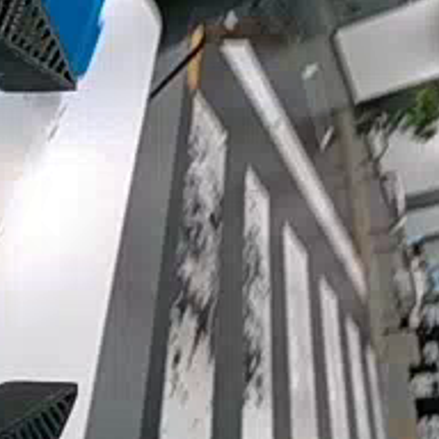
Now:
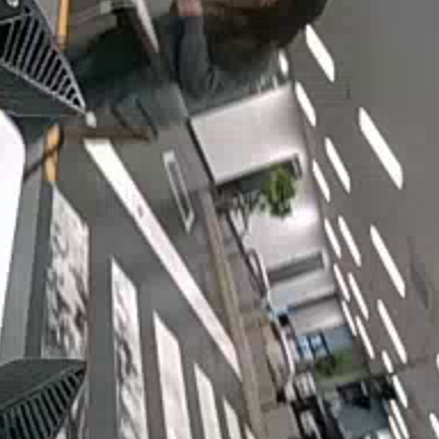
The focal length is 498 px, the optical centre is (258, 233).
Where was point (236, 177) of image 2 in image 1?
[381, 95]
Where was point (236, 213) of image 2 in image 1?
[376, 134]
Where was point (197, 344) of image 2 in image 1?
[325, 259]
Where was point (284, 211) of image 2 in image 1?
[429, 134]
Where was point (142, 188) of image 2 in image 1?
[282, 98]
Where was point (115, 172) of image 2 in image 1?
[254, 80]
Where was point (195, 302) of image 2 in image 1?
[327, 220]
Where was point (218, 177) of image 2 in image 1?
[361, 94]
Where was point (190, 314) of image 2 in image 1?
[320, 231]
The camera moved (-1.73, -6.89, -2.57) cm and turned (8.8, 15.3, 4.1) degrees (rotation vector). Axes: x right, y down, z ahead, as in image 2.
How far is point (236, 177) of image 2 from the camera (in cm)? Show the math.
In image 1: (381, 95)
Lens distortion: small
Without the rotation = (381, 95) rotated by (-8.8, -15.3, -4.1) degrees = (237, 174)
Parallax in y = 174 - 177 = -3 px, too small to triangulate
Depth ≈ 925.3 cm
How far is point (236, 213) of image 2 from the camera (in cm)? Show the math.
In image 1: (376, 134)
Lens distortion: small
Without the rotation = (376, 134) rotated by (-8.8, -15.3, -4.1) degrees = (235, 210)
Parallax in y = 210 - 213 = -3 px, too small to triangulate
Depth ≈ 932.8 cm
